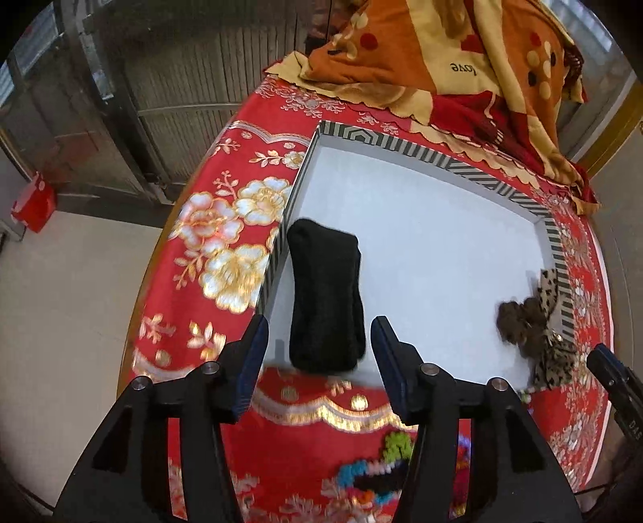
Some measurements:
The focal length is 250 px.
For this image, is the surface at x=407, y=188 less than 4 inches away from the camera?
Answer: nope
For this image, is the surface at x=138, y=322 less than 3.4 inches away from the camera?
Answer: nope
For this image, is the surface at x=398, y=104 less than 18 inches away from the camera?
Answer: yep
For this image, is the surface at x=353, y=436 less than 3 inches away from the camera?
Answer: nope
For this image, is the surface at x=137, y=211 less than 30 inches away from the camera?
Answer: nope
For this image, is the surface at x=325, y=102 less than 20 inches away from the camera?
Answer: yep
